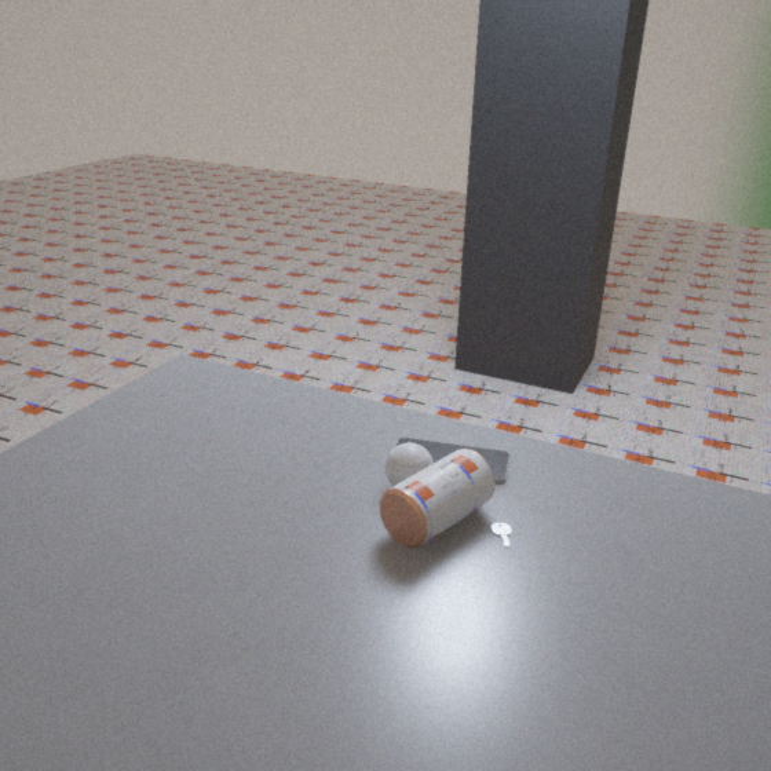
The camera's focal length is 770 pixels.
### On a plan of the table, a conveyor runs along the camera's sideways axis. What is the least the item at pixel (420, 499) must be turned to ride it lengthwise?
Approx. 46°

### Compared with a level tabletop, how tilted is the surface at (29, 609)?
Approx. 0°

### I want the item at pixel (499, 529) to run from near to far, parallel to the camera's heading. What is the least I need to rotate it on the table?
Approx. 5°

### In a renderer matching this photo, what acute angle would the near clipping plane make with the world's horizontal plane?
Approx. 64°

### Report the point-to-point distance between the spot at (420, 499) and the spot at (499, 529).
Approx. 111 mm

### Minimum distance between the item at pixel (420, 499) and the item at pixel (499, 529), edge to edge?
Approx. 24 mm

